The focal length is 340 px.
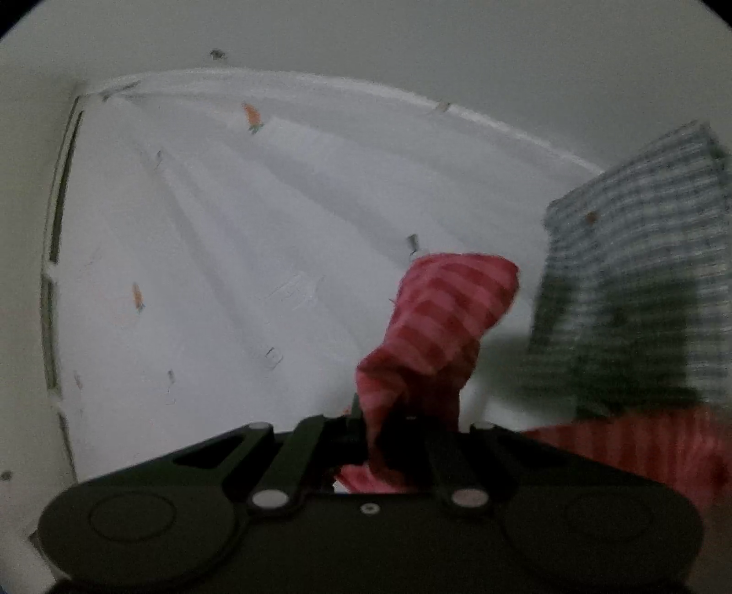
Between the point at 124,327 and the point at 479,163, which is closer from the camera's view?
the point at 479,163

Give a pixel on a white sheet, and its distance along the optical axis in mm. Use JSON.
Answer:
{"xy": [206, 251], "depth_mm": 501}

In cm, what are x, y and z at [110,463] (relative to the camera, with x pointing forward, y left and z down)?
(78.4, 85.5, 46.0)

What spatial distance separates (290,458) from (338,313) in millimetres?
409

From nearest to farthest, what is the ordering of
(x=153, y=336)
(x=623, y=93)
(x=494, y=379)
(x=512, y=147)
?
(x=623, y=93)
(x=512, y=147)
(x=494, y=379)
(x=153, y=336)

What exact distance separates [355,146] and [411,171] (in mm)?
84

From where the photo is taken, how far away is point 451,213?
0.413 m

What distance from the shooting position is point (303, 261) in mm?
470

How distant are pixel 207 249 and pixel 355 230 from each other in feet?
0.829

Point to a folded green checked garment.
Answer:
[641,255]

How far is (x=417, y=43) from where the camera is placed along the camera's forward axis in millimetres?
262

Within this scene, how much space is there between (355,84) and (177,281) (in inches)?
17.24

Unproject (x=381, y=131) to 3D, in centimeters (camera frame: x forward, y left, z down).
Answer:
(40.5, -1.0, -25.5)

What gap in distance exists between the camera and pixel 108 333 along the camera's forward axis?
2.082 feet

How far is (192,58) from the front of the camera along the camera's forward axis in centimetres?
37.4

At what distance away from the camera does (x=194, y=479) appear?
0.191 ft

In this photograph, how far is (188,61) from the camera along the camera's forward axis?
0.383 metres

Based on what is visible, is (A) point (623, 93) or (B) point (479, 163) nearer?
(A) point (623, 93)

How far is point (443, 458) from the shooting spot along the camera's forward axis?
75 mm
